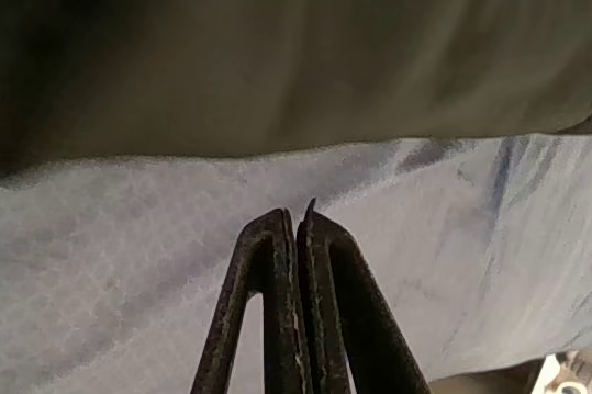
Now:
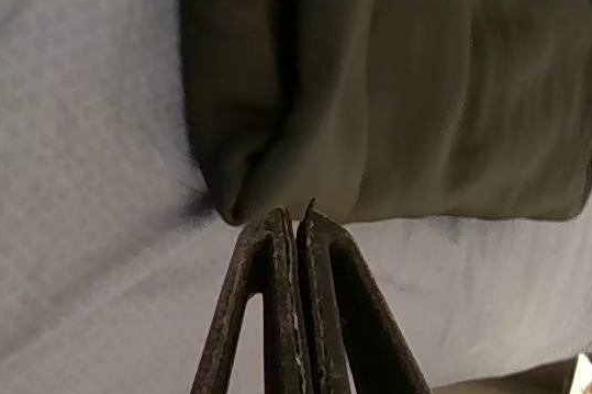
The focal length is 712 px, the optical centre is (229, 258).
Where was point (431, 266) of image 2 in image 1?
[455, 274]
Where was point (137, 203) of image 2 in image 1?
[218, 211]
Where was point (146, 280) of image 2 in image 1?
[211, 288]
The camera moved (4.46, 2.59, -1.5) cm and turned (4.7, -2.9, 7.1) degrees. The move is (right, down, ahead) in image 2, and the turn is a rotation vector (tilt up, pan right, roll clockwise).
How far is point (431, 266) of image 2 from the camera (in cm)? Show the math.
In image 1: (455, 274)
Lens distortion: small
Without the rotation = (455, 274) rotated by (-4.7, 2.9, -7.1) degrees = (500, 302)
Parallax in x = 500 - 431 = 69 px
Pixels from centre = 500 - 229 = 271 px
Depth = (focal length * move right - pixels from centre * move ahead) / parallax = (712 * 4.46 - 271 * (-1.5)) / 69 = (3175.52 - (-406.5)) / 69 = 3582.02 / 69 = 51.9 cm
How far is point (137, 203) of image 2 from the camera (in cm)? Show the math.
In image 1: (218, 211)
Lens distortion: small
Without the rotation = (218, 211) rotated by (-4.7, 2.9, -7.1) degrees = (252, 269)
Parallax in x = 252 - 137 = 115 px
Pixels from centre = 252 - 229 = 23 px
Depth = (focal length * move right - pixels from centre * move ahead) / parallax = (712 * 4.46 - 23 * (-1.5)) / 115 = (3175.52 - (-34.5)) / 115 = 3210.02 / 115 = 27.9 cm
